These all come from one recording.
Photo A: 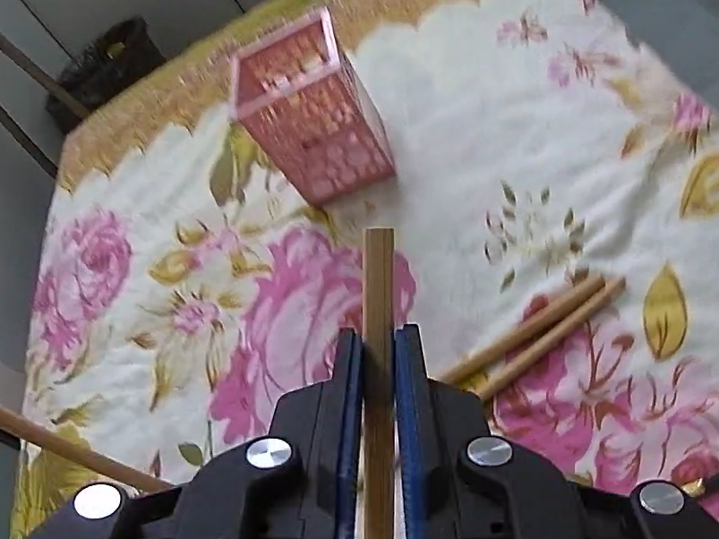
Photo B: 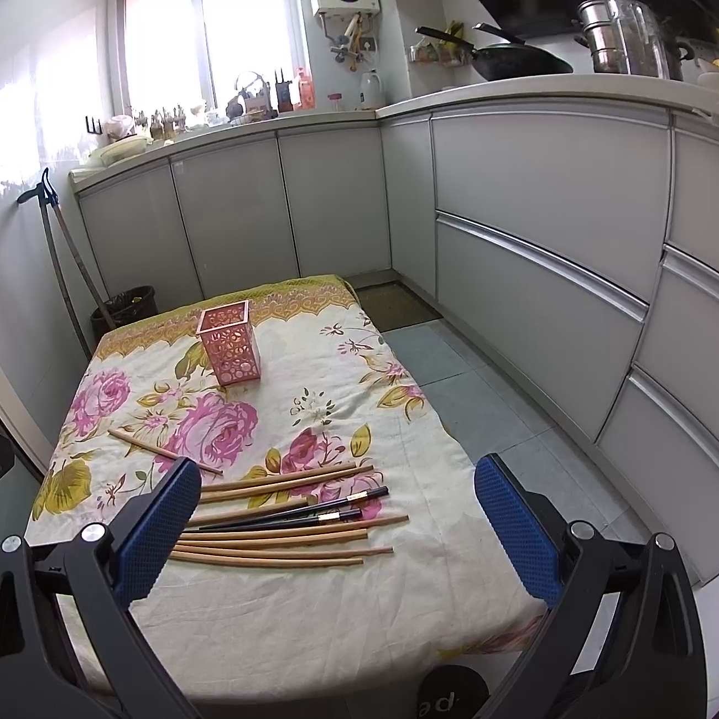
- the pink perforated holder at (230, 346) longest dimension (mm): 126
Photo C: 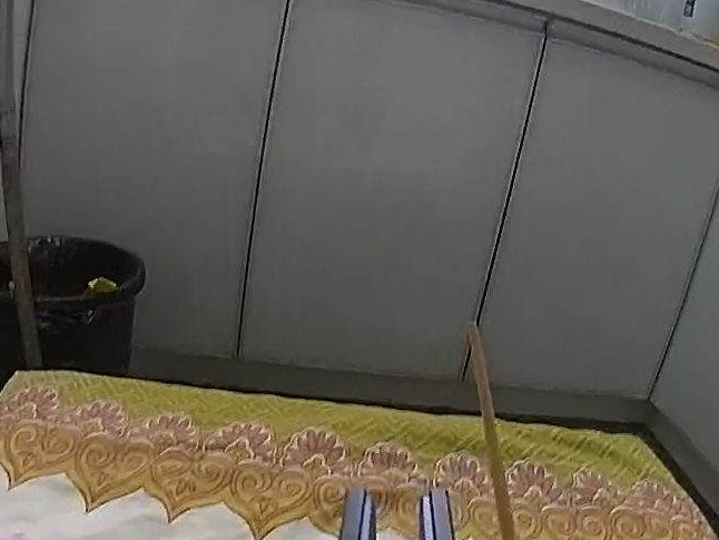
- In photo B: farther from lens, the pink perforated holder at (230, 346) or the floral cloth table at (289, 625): pink perforated holder
